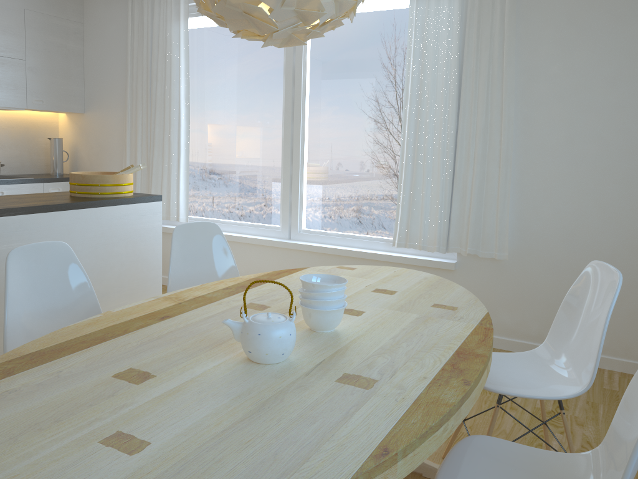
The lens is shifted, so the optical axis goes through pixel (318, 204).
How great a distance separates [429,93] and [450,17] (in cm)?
50

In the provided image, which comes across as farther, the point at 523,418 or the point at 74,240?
the point at 74,240

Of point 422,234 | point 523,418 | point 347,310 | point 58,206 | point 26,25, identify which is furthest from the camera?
point 26,25

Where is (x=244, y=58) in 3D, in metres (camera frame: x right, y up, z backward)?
(-0.61, 1.21, -4.55)

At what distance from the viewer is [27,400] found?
119 centimetres

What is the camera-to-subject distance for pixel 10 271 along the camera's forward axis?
6.43ft

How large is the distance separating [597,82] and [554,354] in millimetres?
1853

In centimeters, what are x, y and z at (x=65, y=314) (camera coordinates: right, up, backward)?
(-98, -43, -213)

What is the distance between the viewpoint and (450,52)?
3.59 metres

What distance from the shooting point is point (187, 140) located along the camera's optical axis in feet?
15.6

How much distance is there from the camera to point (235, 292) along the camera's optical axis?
6.95 feet

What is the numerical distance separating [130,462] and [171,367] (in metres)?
0.42

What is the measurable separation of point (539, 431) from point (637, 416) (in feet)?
4.66

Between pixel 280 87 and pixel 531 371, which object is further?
pixel 280 87

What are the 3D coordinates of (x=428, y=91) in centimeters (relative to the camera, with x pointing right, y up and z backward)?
(73, 75, -365)

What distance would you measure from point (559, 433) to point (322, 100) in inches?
108

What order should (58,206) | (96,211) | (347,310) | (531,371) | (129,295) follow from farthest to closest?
(129,295) > (96,211) > (58,206) > (531,371) > (347,310)

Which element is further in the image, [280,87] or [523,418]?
[280,87]

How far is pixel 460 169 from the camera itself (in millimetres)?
3607

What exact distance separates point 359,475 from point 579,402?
7.86 ft

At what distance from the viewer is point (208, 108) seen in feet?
15.6

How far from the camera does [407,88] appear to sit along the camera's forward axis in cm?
380

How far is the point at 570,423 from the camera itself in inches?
105
